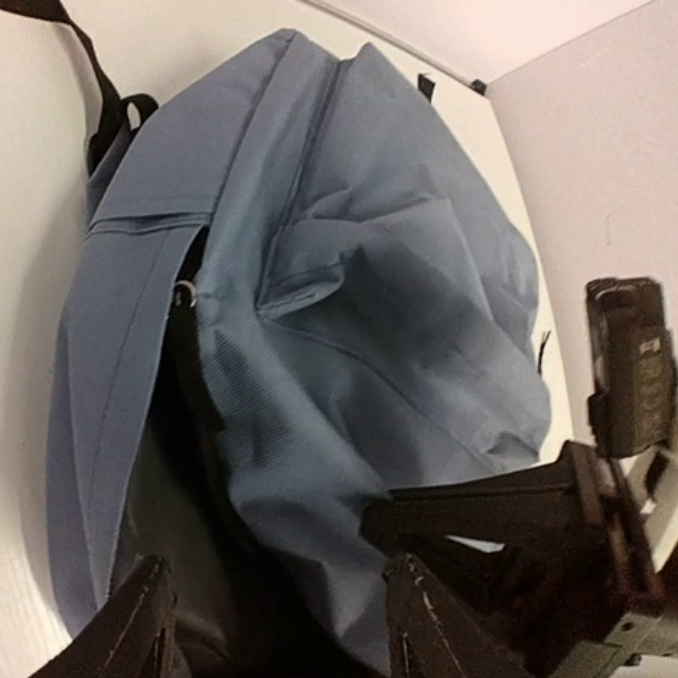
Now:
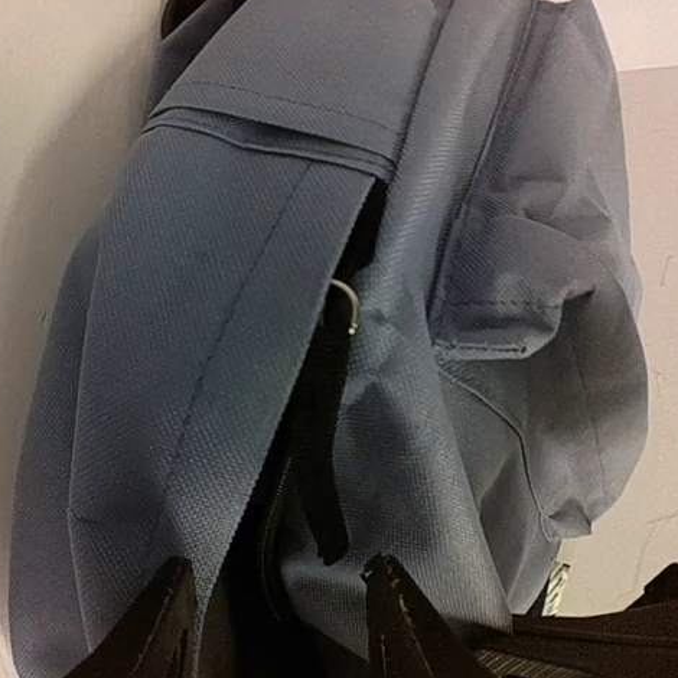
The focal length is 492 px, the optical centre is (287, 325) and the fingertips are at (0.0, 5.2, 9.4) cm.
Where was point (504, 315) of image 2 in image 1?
[303, 280]
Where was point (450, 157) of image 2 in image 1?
[254, 199]
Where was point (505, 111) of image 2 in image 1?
[310, 154]
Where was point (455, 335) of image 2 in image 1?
[273, 300]
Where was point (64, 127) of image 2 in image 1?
[40, 245]
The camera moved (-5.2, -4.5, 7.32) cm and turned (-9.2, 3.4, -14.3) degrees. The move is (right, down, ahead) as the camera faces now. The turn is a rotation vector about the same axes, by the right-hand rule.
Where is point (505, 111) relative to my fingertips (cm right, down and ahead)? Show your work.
Match in image 1: (310, 154)
Lens distortion: too large to triangulate
Depth by eye ≈ 14.2 cm
Right of the camera ≈ 7.2 cm
Down from the camera ≈ -7.1 cm
Offset = (right, down, depth) - fingertips = (7.2, -7.1, 14.2) - (0.0, 5.2, 9.4) = (7.2, -12.3, 4.8) cm
Between the fingers? no
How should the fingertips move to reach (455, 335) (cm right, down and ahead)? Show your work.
Match in image 1: (273, 300)
Lens distortion: small
Without the rotation = (273, 300) rotated by (9.2, -3.4, 14.3) degrees = (260, 214)
Parallax in x = 260 - 455 = -195 px
Pixels from centre = 260 - 287 = -27 px
Depth = (focal length × move right - pixels from centre × move ahead) / parallax = (492 × (-5.2) - (-27) × 7.32) / (-195) = (-2558.4 - (-197.64)) / (-195) = -2360.76 / (-195) = 12.1 cm
Right of the camera ≈ 4.3 cm
Down from the camera ≈ 0.2 cm
Offset = (right, down, depth) - fingertips = (4.3, 0.2, 12.1) - (0.0, 5.2, 9.4) = (4.3, -5.0, 2.7) cm
Between the fingers? no
